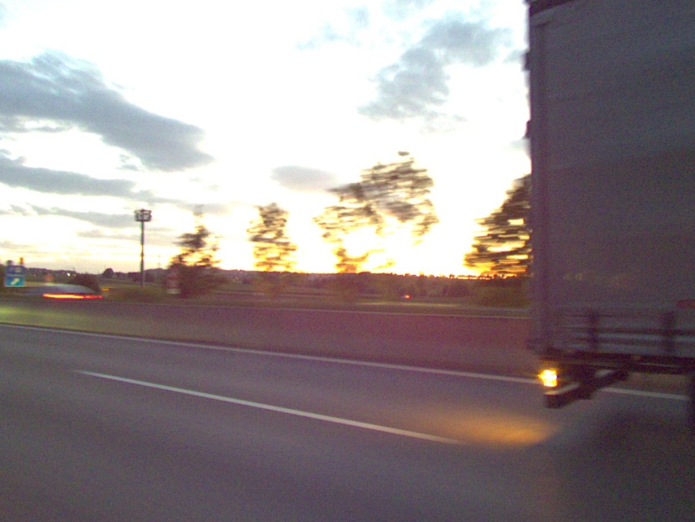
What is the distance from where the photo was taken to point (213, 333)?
45.6ft

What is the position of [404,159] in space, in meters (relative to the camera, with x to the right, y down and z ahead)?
(3.36, -5.93, 37.15)

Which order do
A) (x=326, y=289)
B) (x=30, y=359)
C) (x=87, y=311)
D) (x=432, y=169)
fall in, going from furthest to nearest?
1. (x=326, y=289)
2. (x=432, y=169)
3. (x=87, y=311)
4. (x=30, y=359)

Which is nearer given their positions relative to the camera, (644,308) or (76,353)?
(644,308)

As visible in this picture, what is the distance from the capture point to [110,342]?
580 inches

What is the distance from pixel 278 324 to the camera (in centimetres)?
1275

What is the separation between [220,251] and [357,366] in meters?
42.4

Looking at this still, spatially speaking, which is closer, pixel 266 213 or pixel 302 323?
pixel 302 323

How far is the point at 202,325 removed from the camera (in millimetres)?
14242

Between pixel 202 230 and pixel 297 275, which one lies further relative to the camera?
pixel 202 230

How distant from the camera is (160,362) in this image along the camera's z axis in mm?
11019

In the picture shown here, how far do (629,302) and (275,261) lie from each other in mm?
40492

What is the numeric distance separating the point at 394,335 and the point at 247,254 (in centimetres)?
3641

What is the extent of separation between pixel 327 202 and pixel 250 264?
8.10 m

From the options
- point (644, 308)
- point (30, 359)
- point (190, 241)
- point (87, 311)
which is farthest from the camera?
point (190, 241)

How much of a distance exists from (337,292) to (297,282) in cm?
621

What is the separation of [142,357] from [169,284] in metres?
40.9

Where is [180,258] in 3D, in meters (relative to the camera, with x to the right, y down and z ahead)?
(-14.55, -0.22, 52.20)

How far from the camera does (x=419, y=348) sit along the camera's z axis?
34.7ft

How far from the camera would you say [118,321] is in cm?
1639

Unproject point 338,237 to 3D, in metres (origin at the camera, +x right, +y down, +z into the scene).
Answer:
(-0.69, -1.53, 41.17)

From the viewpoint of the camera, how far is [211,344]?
13648 mm

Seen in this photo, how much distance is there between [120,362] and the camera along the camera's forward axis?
10.9 meters
